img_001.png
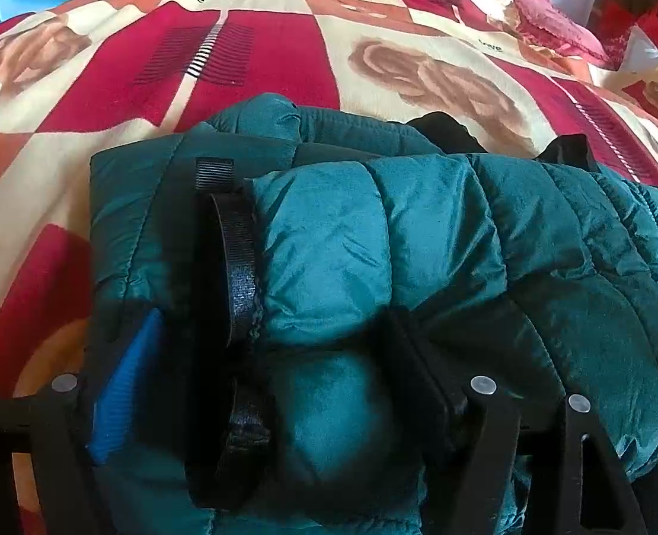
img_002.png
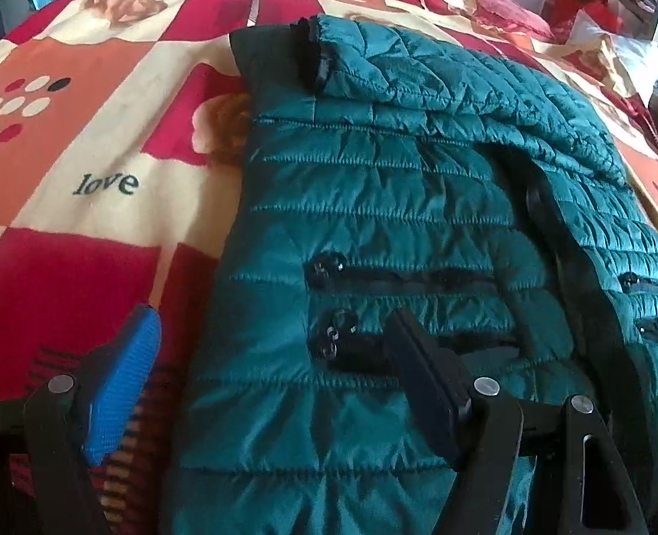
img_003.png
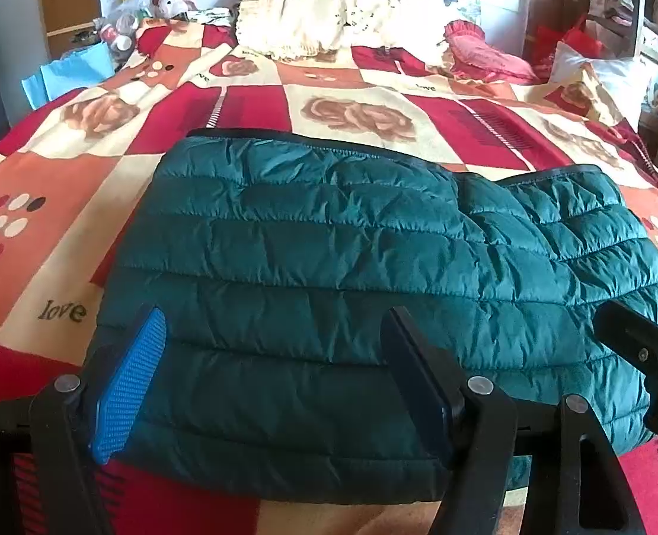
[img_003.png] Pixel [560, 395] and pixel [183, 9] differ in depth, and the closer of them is pixel [560, 395].
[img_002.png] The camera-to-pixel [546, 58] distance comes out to 70 cm.
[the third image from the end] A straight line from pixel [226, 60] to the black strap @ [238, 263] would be 29 cm long.
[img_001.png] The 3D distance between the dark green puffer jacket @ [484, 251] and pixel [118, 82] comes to 32 cm.
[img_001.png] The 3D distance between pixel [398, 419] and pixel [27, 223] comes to 22 cm.
